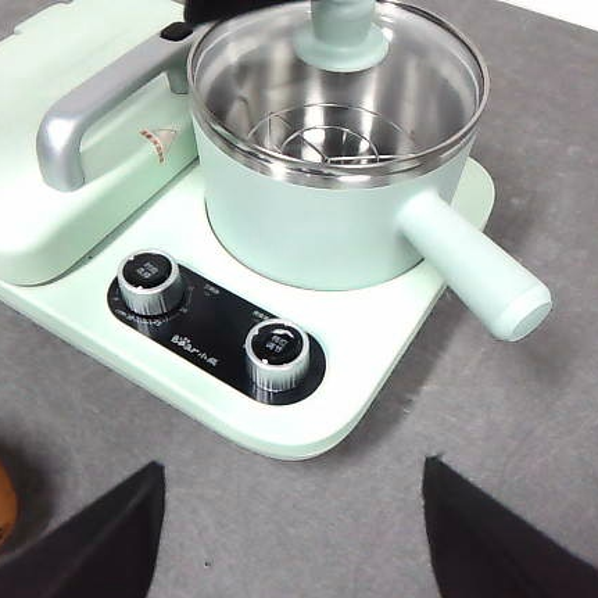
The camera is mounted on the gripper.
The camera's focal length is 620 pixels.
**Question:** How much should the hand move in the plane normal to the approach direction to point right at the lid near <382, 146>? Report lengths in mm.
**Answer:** 55 millimetres to the right and 38 millimetres up

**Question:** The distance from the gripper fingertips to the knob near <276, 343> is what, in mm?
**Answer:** 197 millimetres

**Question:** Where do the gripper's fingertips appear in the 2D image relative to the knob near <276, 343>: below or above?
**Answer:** below

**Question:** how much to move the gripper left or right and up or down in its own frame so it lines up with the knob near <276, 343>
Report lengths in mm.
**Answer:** 9 millimetres to the left and 49 millimetres down

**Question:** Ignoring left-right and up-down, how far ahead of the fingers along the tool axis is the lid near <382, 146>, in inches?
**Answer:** 11.7 inches

